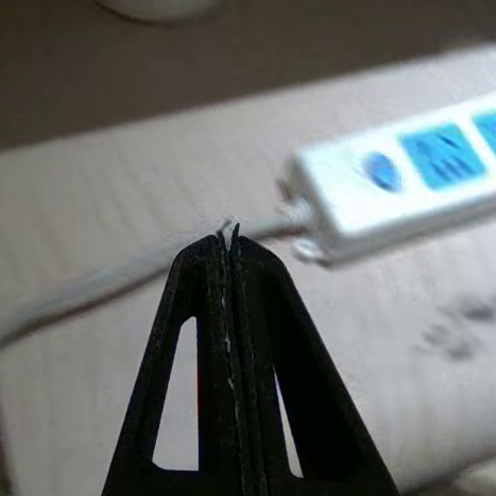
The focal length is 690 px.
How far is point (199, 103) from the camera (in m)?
0.38
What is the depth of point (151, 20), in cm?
39.3
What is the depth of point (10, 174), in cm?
35.3
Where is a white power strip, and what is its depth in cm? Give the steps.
Position in the image: (406, 177)
Endpoints: (436, 112), (471, 218)
Size in the image = √((471 − 436)² + (218 − 112)²) = 112 px
Physical size ≈ 5.7 cm
Distance from the camera = focal length × physical size ÷ size in the image = 690 × 5.7 ÷ 112 = 35.1 cm
